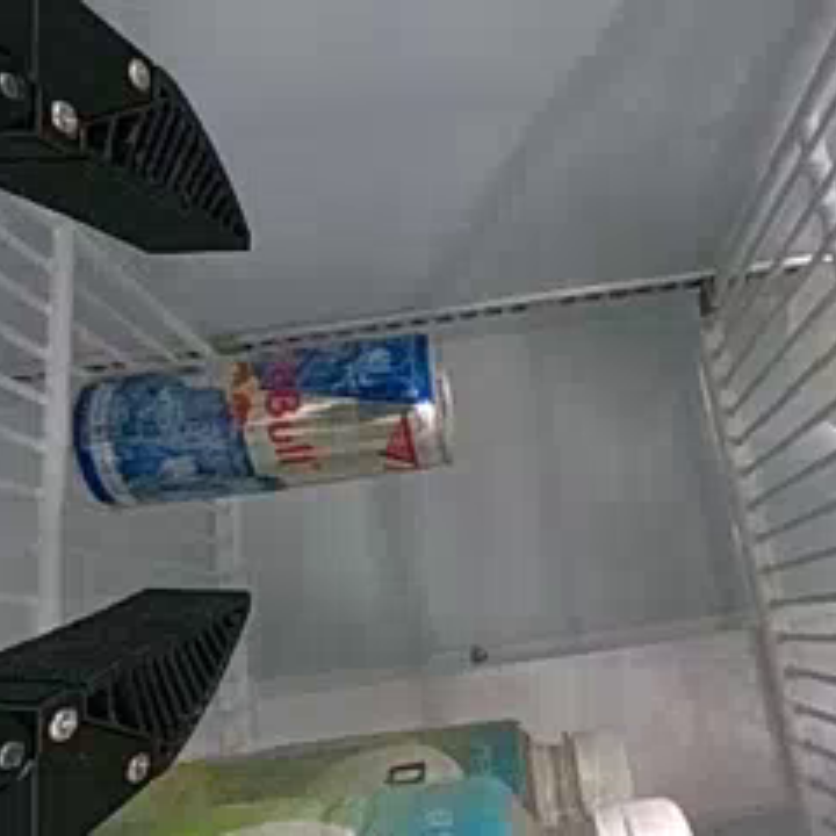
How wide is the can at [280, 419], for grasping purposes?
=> 52 millimetres
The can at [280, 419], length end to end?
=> 133 millimetres
